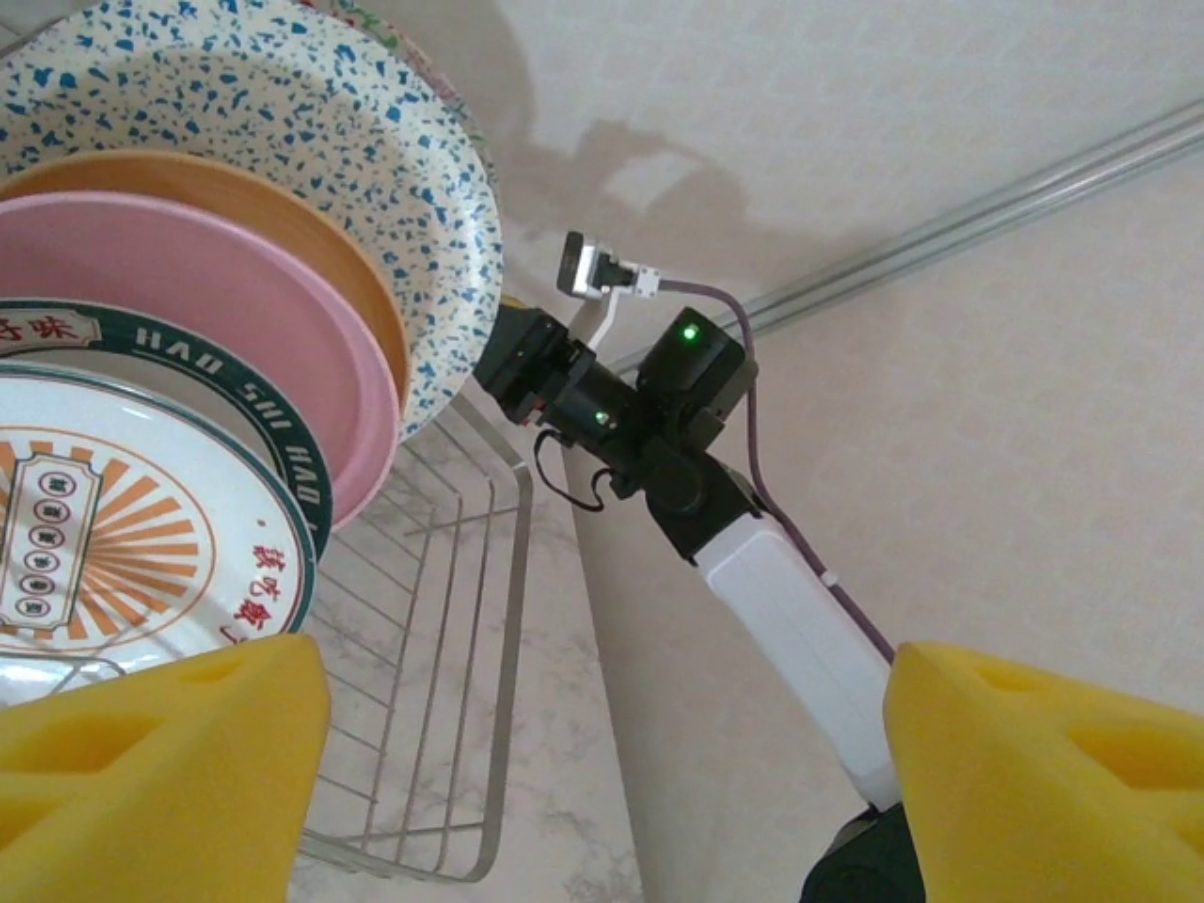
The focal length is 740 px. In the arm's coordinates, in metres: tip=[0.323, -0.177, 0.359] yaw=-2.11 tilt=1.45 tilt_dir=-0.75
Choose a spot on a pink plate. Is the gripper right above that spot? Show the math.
Pink plate: pixel (147, 254)
Where the gripper would land: left of the picture
Offset right in the picture ≈ -0.047 m, ignoring height (the point only appears right of the landing spot because of the viewpoint)
Offset up in the picture ≈ 0.204 m
Picture right, in the arm's axes = (cos(yaw), sin(yaw)) = (cos(-2.11), sin(-2.11)) = (-0.513, -0.858)
Picture up, in the arm's axes = (-sin(yaw), cos(yaw)) = (0.858, -0.513)
Move = offset right * picture right + offset up * picture up = -0.047 * (-0.513, -0.858) + 0.204 * (0.858, -0.513) = (0.199, -0.064) m
Target = tip + move = (0.323, -0.177) + (0.199, -0.064) = (0.522, -0.241) m
Distance to move = sqrt(0.199^2 + (-0.064)^2) = 0.209 m
Lined up (within 0.02 m)? 0.209 >= 0.02, so no
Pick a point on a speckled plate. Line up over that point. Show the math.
Speckled plate: pixel (273, 89)
Where the gripper would land: left of the picture
Offset right in the picture ≈ -0.059 m, ignoring height (the point only appears right of the landing spot because of the viewpoint)
Offset up in the picture ≈ 0.321 m
Picture right, in the arm's axes = (cos(yaw), sin(yaw)) = (cos(-2.11), sin(-2.11)) = (-0.513, -0.858)
Picture up, in the arm's axes = (-sin(yaw), cos(yaw)) = (0.858, -0.513)
Move = offset right * picture right + offset up * picture up = -0.059 * (-0.513, -0.858) + 0.321 * (0.858, -0.513) = (0.306, -0.114) m
Target = tip + move = (0.323, -0.177) + (0.306, -0.114) = (0.629, -0.291) m
Distance to move = sqrt(0.306^2 + (-0.114)^2) = 0.327 m
Lined up already (within 0.02 m)? 0.327 >= 0.02, so no
